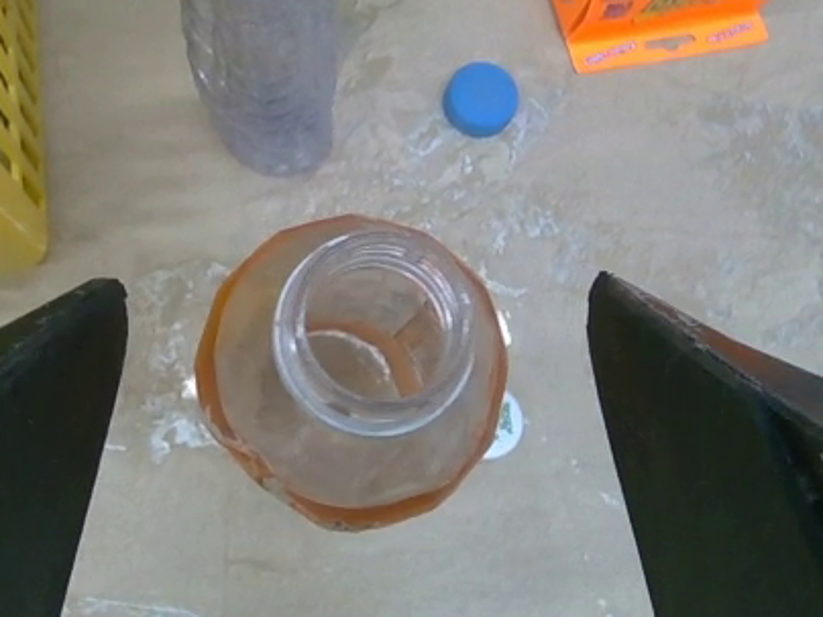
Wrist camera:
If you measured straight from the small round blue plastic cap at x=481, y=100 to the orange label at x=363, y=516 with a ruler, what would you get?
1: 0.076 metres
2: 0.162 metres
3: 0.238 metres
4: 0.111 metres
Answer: 3
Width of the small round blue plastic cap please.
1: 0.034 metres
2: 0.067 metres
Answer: 1
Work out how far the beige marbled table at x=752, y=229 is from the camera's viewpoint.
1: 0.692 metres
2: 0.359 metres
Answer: 2
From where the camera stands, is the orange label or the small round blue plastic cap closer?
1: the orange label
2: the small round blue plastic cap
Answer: 1
